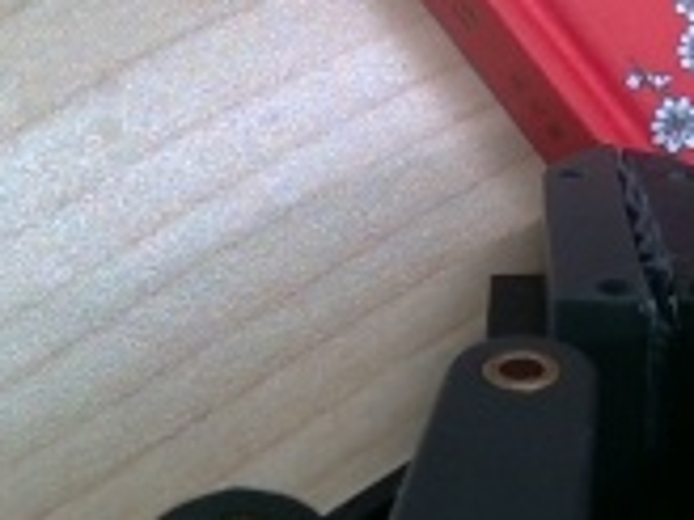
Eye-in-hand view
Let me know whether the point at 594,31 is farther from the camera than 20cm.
No
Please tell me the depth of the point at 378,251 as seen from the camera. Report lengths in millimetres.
102mm
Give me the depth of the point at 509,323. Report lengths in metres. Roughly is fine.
0.08m
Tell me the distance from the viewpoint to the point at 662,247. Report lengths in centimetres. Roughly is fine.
7cm
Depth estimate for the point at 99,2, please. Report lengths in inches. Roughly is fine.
4in
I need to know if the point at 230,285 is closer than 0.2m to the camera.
Yes
